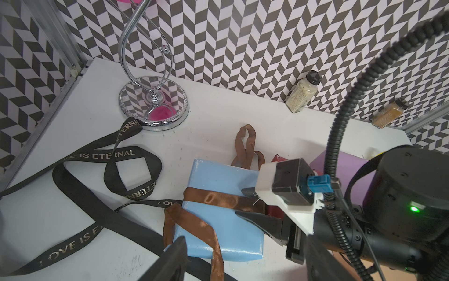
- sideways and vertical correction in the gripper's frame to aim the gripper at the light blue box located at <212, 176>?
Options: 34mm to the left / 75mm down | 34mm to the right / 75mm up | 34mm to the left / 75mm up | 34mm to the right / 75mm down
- 34mm to the left / 75mm down
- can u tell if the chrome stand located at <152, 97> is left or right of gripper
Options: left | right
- left
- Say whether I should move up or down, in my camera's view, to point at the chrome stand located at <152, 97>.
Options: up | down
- up
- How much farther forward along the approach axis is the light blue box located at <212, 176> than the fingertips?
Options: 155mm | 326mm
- 155mm
